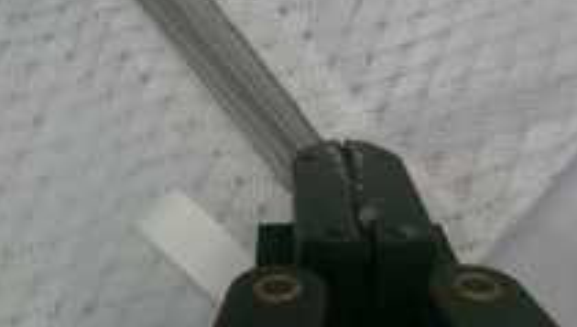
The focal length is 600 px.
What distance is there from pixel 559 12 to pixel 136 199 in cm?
8.7

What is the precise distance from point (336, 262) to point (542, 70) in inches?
2.50

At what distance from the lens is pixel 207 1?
12.1 centimetres

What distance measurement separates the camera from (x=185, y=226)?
3.91 inches

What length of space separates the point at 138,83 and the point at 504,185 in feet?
0.23

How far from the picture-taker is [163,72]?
11.2cm

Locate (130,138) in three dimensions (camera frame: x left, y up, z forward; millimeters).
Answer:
(28, 4, 108)

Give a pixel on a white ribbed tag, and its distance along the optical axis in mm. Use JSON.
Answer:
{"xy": [193, 245], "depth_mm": 98}

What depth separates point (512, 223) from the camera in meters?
0.10

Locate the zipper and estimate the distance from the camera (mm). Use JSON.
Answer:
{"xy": [193, 23], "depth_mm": 115}

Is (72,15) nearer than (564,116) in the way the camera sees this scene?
No

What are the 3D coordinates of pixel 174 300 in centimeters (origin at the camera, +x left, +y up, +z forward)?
(1.8, -2.2, 9.7)

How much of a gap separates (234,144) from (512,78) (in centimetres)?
5.4

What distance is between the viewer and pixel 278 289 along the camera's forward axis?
0.07 meters

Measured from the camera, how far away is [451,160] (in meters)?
0.10

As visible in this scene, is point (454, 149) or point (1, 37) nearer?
point (454, 149)

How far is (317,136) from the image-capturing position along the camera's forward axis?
0.10 meters

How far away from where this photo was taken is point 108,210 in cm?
10.4
